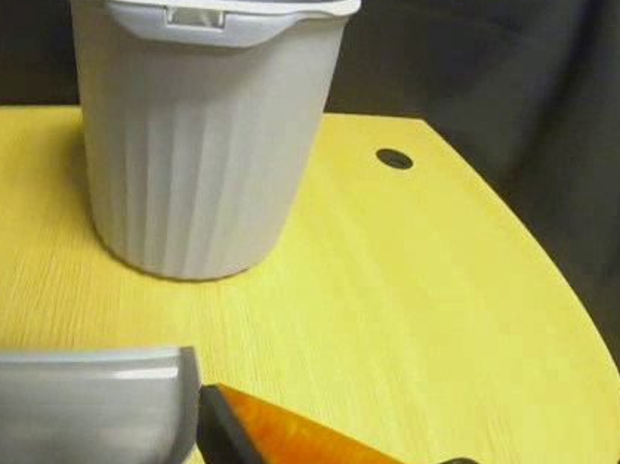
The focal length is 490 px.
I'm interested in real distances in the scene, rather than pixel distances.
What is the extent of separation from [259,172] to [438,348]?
0.221 metres

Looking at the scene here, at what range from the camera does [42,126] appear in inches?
19.90

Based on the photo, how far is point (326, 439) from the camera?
12.3 cm

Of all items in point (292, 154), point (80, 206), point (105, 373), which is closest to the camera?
point (105, 373)

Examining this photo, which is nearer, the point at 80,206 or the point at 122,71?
the point at 122,71

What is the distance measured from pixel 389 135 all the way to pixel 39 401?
582 mm

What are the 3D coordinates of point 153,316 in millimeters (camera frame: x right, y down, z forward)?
(-111, 72, 329)

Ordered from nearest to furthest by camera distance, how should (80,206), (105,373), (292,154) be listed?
(105,373) < (292,154) < (80,206)

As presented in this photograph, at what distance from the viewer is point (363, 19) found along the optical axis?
56.3cm

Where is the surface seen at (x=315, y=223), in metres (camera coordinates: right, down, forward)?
(0.006, -0.009, 0.468)

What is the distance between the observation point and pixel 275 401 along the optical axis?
303 mm

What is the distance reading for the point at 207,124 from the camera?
275 mm

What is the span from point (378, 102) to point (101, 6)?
1.693ft

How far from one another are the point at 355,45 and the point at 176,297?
17.43 inches

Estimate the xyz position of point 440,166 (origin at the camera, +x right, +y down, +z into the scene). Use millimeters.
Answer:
(187, -92, 634)

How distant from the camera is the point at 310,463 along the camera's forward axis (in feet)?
0.361

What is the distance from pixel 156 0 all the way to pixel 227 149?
115 mm

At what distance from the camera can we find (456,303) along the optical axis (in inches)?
16.77

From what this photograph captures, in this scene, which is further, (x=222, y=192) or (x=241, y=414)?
(x=222, y=192)

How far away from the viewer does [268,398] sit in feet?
0.996

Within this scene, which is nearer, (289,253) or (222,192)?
(222,192)

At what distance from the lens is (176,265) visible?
1.149 ft

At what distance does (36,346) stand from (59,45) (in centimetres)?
41.1
